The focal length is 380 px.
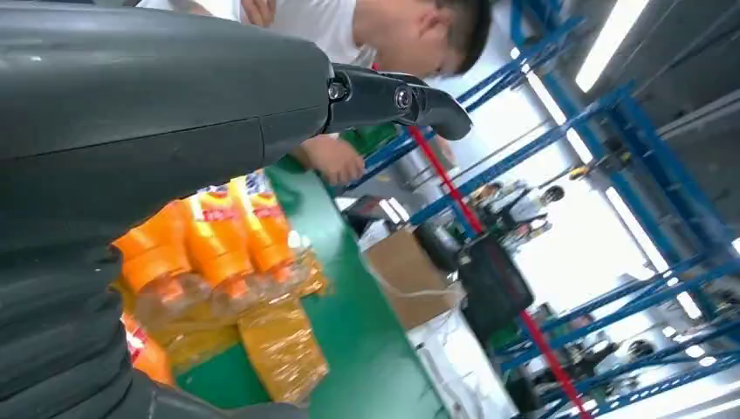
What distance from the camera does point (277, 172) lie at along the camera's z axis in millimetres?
721

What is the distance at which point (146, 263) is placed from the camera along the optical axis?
324 mm

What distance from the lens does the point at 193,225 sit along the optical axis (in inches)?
14.64

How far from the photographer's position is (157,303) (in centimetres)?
33.9
